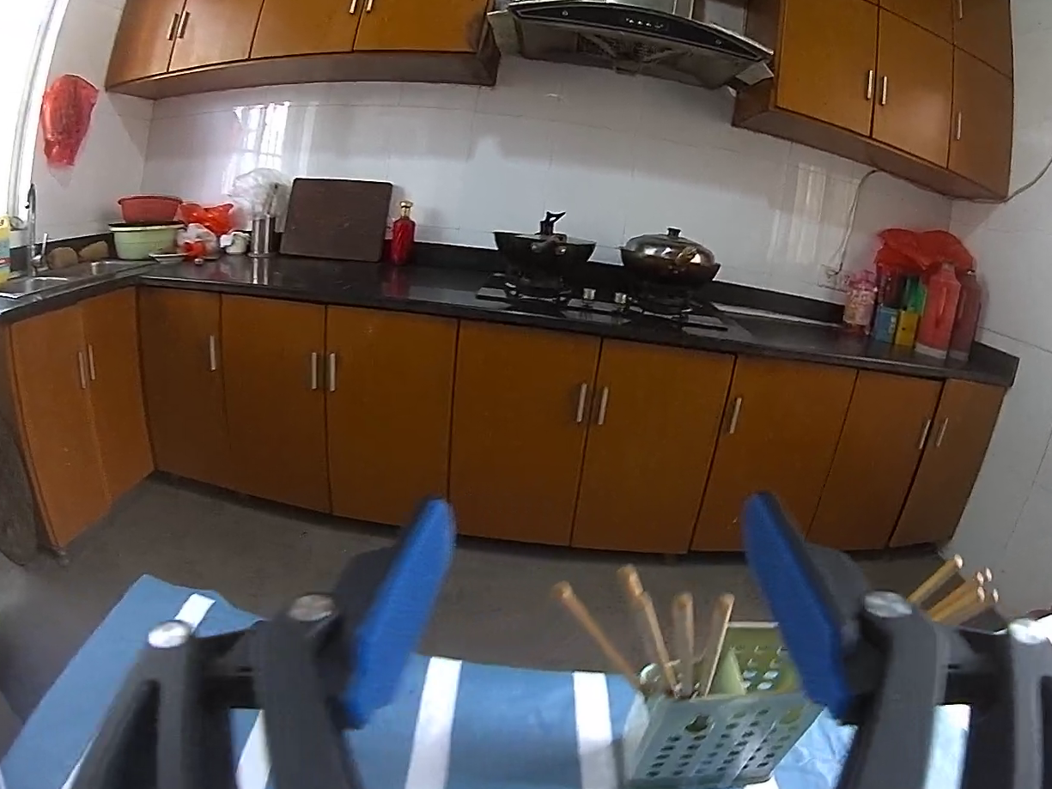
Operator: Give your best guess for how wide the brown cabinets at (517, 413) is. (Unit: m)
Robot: 0.381 m
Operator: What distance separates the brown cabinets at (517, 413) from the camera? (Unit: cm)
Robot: 143.2 cm
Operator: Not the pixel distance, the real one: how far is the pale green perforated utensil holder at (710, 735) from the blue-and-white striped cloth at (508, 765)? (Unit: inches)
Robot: 6.4 in
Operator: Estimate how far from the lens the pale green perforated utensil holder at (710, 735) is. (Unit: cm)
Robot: 28.7 cm
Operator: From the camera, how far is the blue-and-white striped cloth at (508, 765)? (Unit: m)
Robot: 0.323 m
